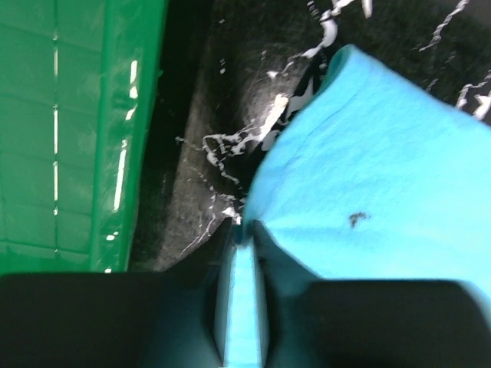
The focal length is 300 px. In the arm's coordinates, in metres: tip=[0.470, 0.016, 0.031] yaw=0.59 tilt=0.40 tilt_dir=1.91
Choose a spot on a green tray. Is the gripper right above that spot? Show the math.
Green tray: at (79, 59)
Where the gripper would land: (240, 212)
Gap right in the image ≈ -0.066 m
Gap up in the image ≈ 0.076 m
Image right, in the arm's axes = (cos(yaw), sin(yaw)) = (cos(0.59), sin(0.59)) = (0.831, 0.556)
Image up, in the arm's axes = (-sin(yaw), cos(yaw)) = (-0.556, 0.831)
Move = gap right × image right + gap up × image up = -0.066 × (0.831, 0.556) + 0.076 × (-0.556, 0.831) = (-0.097, 0.026) m
Target = tip + move = (0.470, 0.016) + (-0.097, 0.026) = (0.373, 0.042) m
Length of the move = √((-0.097)² + 0.026²) = 0.100 m
Lined up (within 0.02 m)? 0.100 ≥ 0.02, so no
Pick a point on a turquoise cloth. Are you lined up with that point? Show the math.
Turquoise cloth: at (372, 188)
Where the gripper would land: (240, 212)
Gap right in the image ≈ 0.072 m
Gap up in the image ≈ 0.012 m
Image right, in the arm's axes = (cos(yaw), sin(yaw)) = (cos(0.59), sin(0.59)) = (0.831, 0.556)
Image up, in the arm's axes = (-sin(yaw), cos(yaw)) = (-0.556, 0.831)
Move = gap right × image right + gap up × image up = 0.072 × (0.831, 0.556) + 0.012 × (-0.556, 0.831) = (0.053, 0.050) m
Target = tip + move = (0.470, 0.016) + (0.053, 0.050) = (0.523, 0.066) m
Length of the move = √(0.053² + 0.050²) = 0.073 m
Lined up (within 0.02 m)? 0.073 ≥ 0.02, so no
